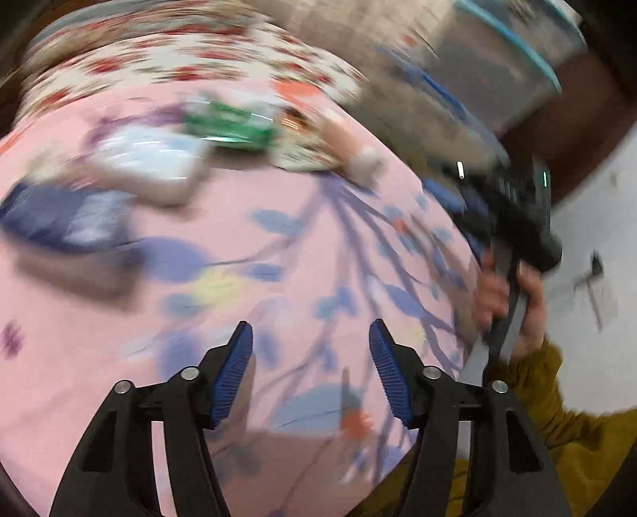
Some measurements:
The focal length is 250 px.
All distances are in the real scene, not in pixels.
A straight line from the spot at column 289, row 424 to the spot at column 339, row 253 would be 14.5 centimetres long.
The distance from the spot at column 457, row 293 to the spot at column 190, row 288 is 30.2 centimetres.
From where the picture was taken, the spot at column 457, row 293 is about 27.9 centimetres away.
From the viewpoint of this photo, the spot at column 190, row 288 is 14.3 centimetres away.
The estimated depth of the spot at column 289, row 424 from the camera is 12.8 centimetres.
The distance between the camera and the spot at column 295, row 199 comes out to 22.6 centimetres.
Between the spot at column 295, row 199 and the spot at column 317, row 57, the distance is 120.5 centimetres.
The camera sees the spot at column 204, row 263 at a depth of 15.5 centimetres.
